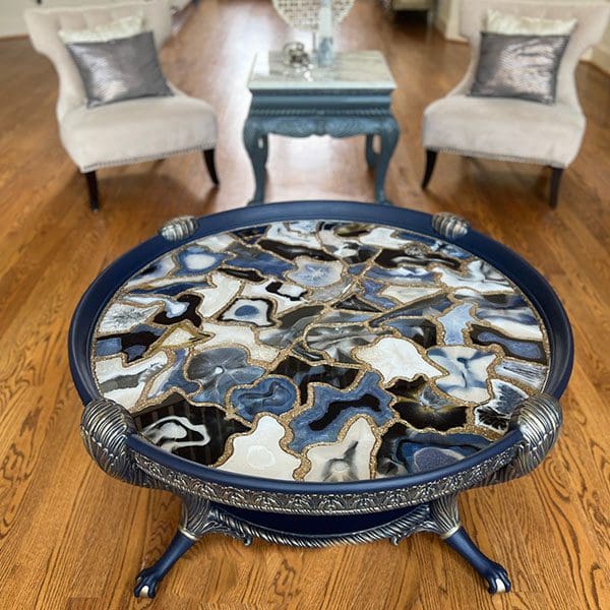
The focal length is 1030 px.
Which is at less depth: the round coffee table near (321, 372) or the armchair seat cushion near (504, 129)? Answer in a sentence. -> Out of the round coffee table near (321, 372) and the armchair seat cushion near (504, 129), closest to the camera is the round coffee table.
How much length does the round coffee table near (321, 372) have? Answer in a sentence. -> Taking its longest dimension, the round coffee table near (321, 372) measures about 1.07 m.
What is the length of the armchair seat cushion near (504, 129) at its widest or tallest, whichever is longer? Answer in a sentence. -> Based on the photo, the length of the armchair seat cushion near (504, 129) is estimated at 0.56 m.
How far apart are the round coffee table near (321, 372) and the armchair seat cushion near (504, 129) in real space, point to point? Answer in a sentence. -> The 3D distance between the round coffee table near (321, 372) and the armchair seat cushion near (504, 129) comes to 1.75 m.
